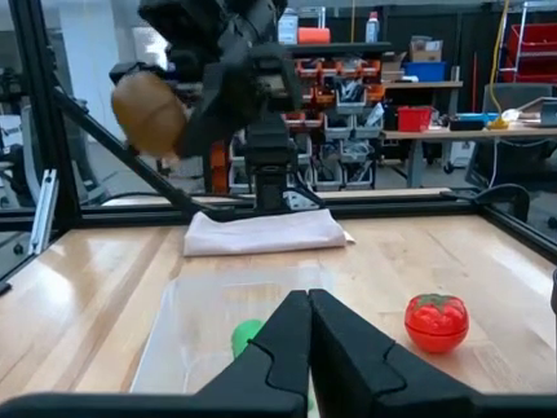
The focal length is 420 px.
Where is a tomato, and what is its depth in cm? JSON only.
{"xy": [437, 324], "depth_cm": 35.8}
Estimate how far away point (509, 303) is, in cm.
44.7
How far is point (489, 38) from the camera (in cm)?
346.2
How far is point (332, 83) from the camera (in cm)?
197.4
